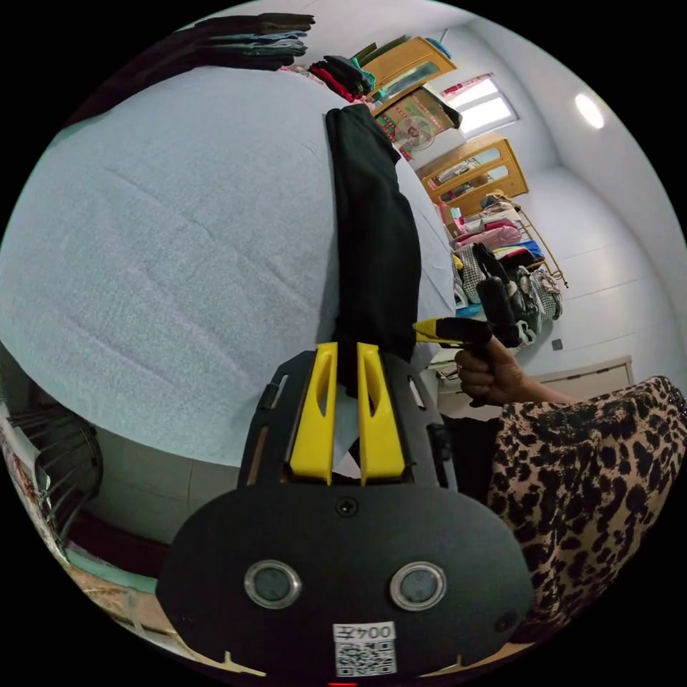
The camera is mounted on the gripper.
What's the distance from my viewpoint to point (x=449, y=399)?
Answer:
216.2 cm
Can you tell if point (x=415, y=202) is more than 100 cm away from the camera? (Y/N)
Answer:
N
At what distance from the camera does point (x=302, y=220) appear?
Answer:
22.3 cm
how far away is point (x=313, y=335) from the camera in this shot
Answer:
20.6 cm
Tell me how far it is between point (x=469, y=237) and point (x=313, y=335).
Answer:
281.3 cm
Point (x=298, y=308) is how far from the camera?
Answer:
19.9 cm
